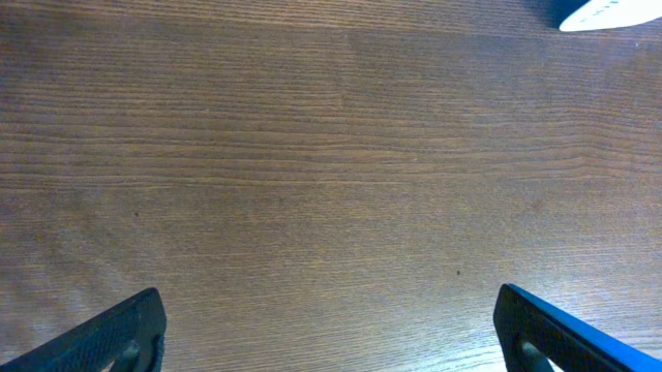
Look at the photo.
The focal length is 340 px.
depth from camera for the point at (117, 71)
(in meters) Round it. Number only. 0.20
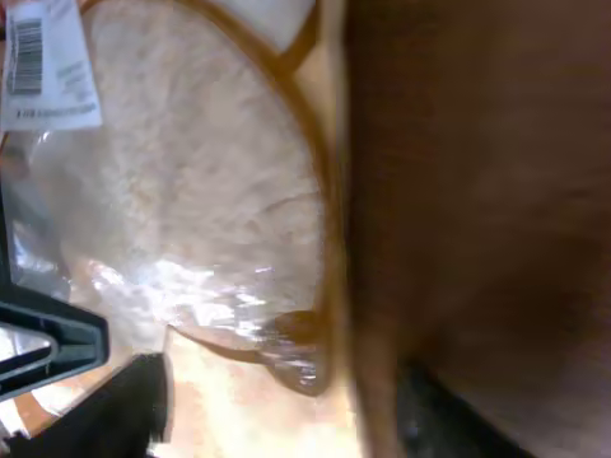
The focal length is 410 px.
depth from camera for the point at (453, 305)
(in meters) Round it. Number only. 0.09
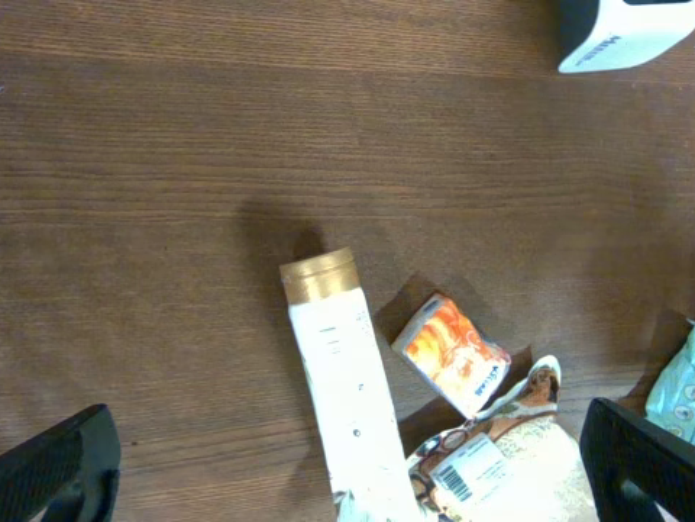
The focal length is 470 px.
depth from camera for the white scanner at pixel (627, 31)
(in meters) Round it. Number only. 0.31
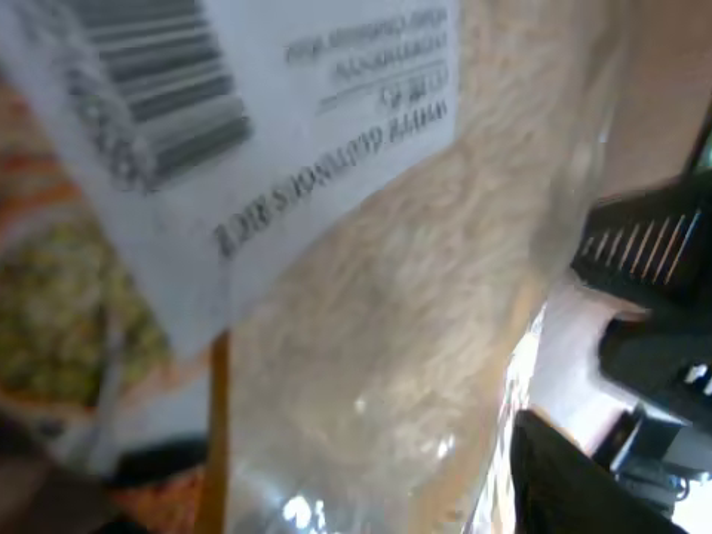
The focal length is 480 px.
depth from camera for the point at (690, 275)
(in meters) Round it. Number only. 0.16
